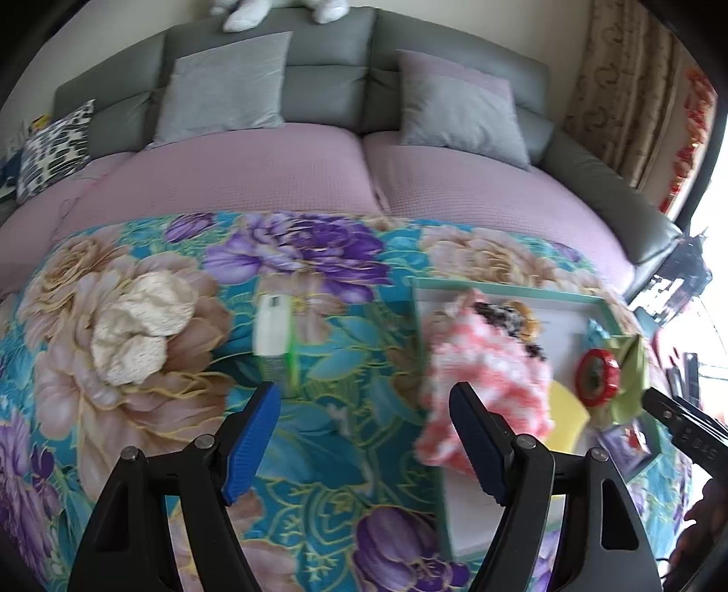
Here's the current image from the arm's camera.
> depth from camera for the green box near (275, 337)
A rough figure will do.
15 centimeters
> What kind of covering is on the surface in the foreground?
A floral-patterned tablecloth.
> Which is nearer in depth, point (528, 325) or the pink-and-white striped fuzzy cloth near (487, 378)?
The pink-and-white striped fuzzy cloth near (487, 378)
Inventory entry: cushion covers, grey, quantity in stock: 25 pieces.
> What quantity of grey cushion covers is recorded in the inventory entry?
The entry records 25 pieces in stock.
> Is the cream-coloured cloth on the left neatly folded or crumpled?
Crumpled.
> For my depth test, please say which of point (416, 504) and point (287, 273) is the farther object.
Point (287, 273)
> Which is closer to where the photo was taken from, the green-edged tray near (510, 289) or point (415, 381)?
Point (415, 381)
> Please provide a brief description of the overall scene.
Black gripper fingers extend over a table with a colourful floral covering, on which lie a crumpled cream cloth, a small white and green item, and a tray of assorted objects. Behind the table is a grey sofa with pink seat covers and several cushions, and a patterned curtain hangs on the right.
